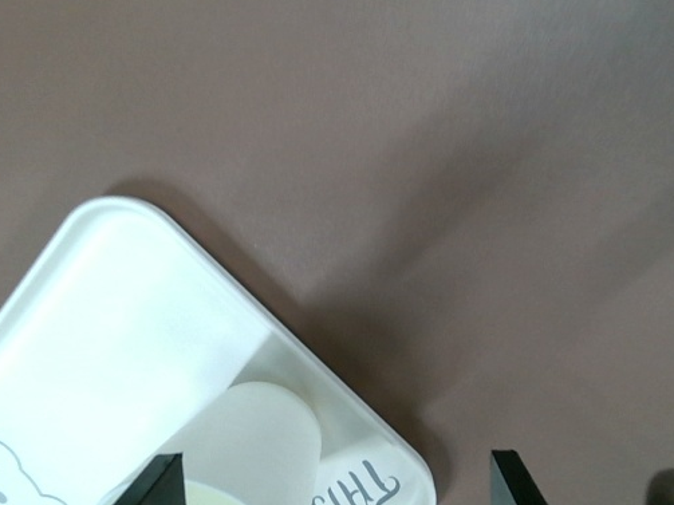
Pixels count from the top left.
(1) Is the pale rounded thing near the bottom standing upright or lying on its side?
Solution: It looks like it is standing upright.
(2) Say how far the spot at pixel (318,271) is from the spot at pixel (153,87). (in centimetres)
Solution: 10.4
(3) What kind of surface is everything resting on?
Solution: A plain, smooth brownish surface
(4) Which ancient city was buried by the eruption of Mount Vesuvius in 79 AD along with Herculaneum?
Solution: Pompeii
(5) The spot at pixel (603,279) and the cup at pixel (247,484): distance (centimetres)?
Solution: 15.8
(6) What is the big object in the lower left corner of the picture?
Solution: A white tray with rounded corners
